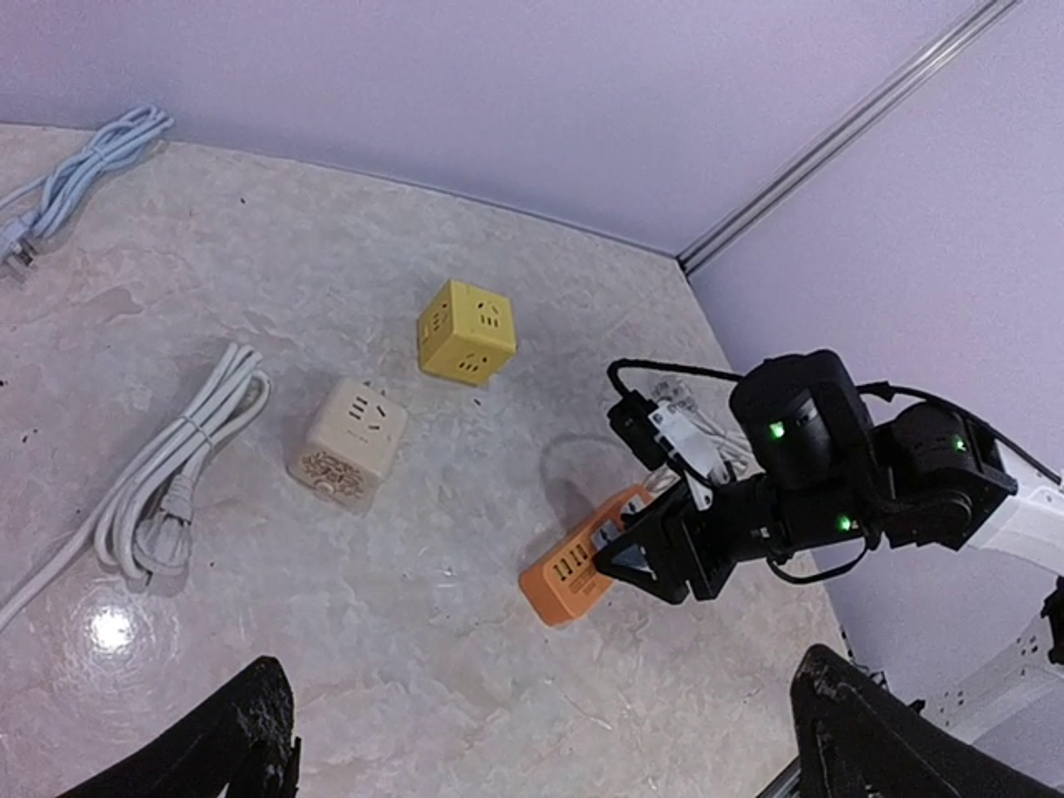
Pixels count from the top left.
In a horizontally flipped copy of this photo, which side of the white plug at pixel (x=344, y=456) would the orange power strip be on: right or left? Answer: left
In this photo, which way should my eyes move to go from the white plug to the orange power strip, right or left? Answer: right
